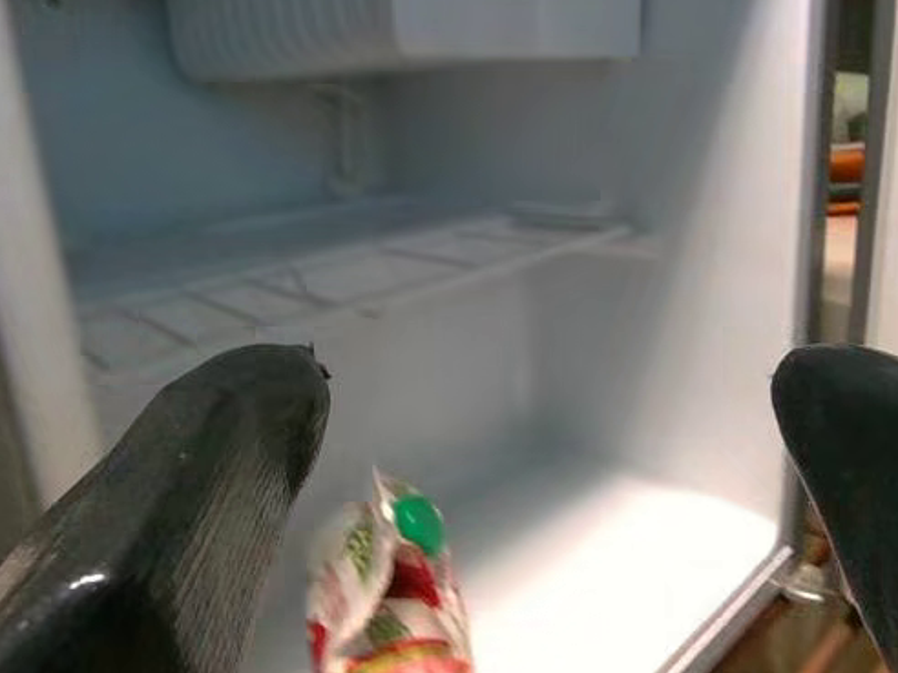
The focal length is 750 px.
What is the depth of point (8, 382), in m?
0.142
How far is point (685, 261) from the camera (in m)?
0.444
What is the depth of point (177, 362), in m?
0.279
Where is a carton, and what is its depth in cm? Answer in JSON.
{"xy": [391, 626], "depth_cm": 30.9}
